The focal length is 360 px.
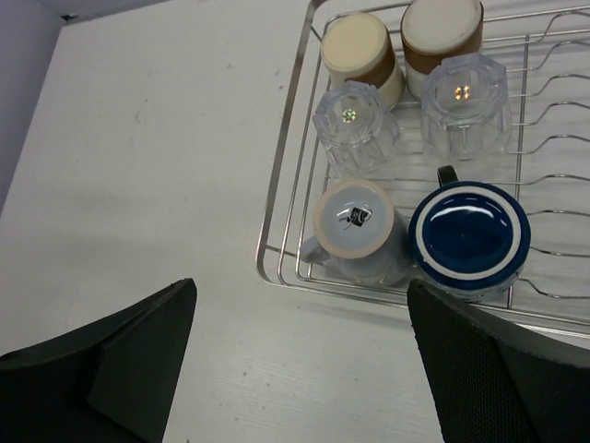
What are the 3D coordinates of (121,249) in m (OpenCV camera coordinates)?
(-0.272, 0.034, 0.542)

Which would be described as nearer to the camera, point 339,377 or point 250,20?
point 339,377

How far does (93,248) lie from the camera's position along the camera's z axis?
1.856 ft

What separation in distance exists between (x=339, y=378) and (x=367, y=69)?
308 millimetres

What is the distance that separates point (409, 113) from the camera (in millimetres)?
417

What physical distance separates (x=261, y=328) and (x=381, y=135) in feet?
0.835

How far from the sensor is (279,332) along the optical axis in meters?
0.415

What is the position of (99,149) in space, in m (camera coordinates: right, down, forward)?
(-0.350, -0.133, 0.619)

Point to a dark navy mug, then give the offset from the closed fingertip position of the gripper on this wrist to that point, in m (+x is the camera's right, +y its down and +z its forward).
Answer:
(470,238), offset (0.122, -0.010, 0.110)

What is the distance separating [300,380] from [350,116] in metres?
0.278

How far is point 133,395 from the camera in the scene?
9.4 centimetres

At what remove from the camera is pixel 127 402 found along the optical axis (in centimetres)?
9.1

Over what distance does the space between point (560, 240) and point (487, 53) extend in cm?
21.9

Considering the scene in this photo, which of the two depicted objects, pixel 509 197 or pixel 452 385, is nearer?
pixel 452 385

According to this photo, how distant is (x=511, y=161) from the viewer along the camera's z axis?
0.364 metres

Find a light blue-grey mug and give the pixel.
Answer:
(359, 226)

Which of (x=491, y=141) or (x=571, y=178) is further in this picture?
(x=571, y=178)

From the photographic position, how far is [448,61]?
0.967 feet

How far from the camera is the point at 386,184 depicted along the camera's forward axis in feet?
1.341
